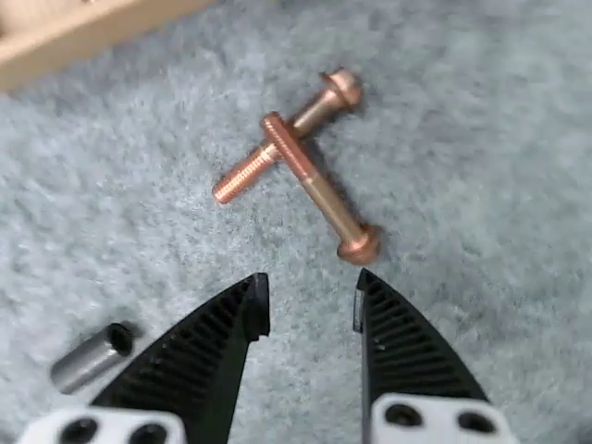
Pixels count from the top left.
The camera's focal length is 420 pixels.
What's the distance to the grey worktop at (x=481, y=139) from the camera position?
18.1 centimeters

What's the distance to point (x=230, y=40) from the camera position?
17.2 centimeters

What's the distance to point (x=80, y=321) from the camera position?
19.9 centimeters

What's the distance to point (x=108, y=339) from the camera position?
19.4 centimeters

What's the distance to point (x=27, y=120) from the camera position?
17.7 centimeters

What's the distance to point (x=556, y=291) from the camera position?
19.9 centimeters

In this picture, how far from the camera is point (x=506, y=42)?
17.3 centimeters

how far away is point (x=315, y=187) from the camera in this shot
17.0 centimeters

